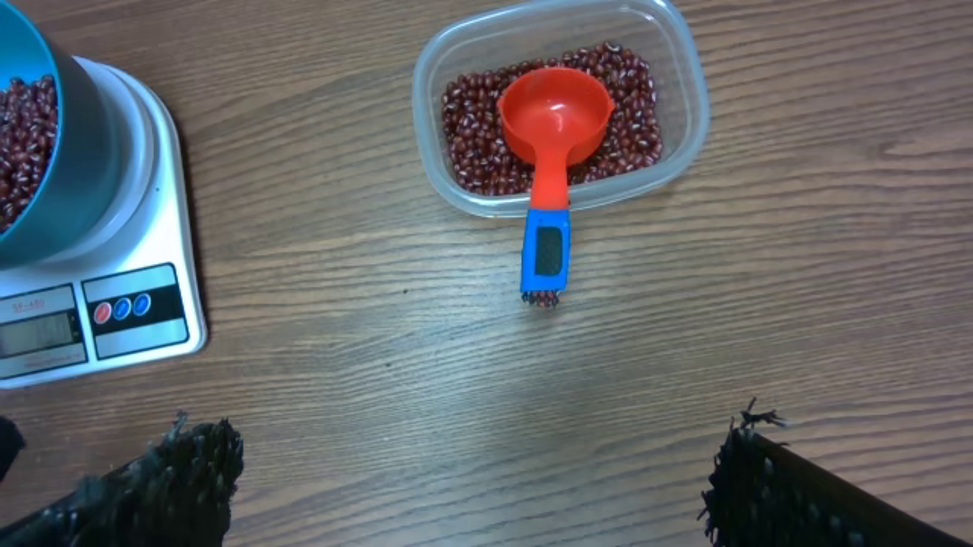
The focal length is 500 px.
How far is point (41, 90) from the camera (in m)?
0.32
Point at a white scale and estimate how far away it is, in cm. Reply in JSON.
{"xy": [99, 304], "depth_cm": 33.3}
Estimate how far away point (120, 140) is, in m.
0.32
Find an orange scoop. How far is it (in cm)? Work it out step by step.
Pixel: (555, 104)
Edge pixels: (501, 111), (589, 156)
Apparent size = √((589 - 501)² + (156 - 111)²) = 99 px
Actual size ≈ 5.9 cm
Distance from the camera = focal length · actual size / apparent size = 500 · 5.9 / 99 = 29.8 cm
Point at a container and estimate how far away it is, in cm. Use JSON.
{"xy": [528, 31], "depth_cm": 29.1}
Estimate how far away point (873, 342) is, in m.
0.31
